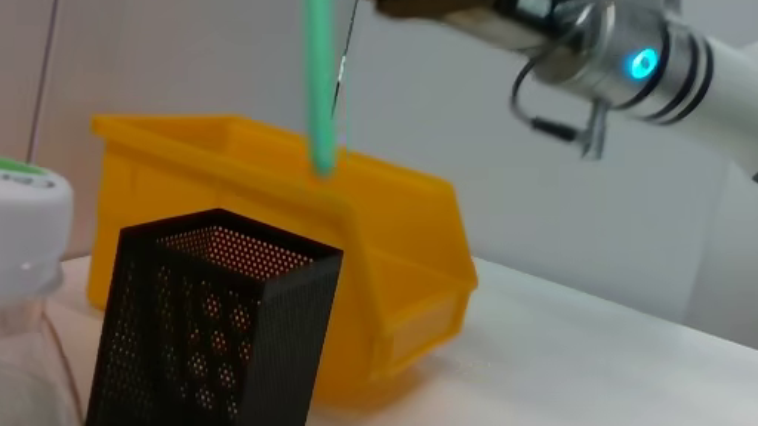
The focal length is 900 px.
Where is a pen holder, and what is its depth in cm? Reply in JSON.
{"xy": [219, 306], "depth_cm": 36.0}
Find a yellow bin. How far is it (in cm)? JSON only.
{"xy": [390, 216], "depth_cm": 60.6}
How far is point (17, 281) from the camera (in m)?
0.16
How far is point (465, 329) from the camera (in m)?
0.69
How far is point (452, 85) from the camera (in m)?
0.92
